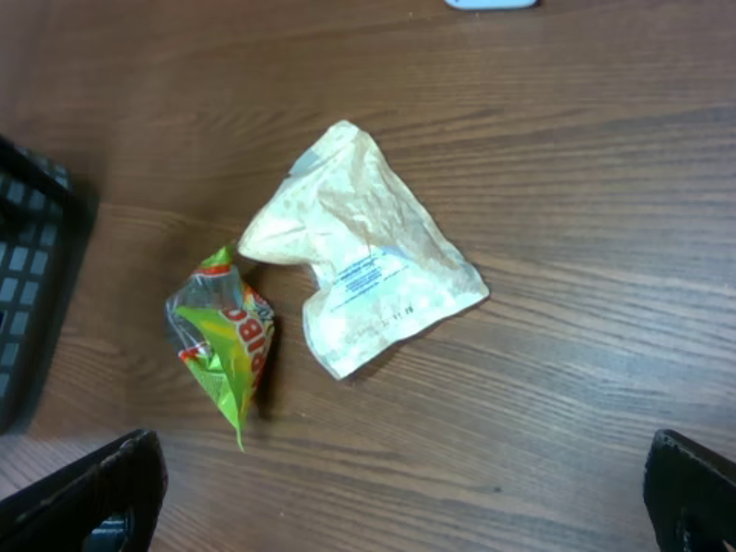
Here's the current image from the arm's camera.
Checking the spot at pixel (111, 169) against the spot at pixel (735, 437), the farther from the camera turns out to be the spot at pixel (111, 169).
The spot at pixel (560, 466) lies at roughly 0.316 meters from the camera.
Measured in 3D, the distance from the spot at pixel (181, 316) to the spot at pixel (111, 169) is 0.360 meters.
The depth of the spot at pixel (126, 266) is 0.604 meters.
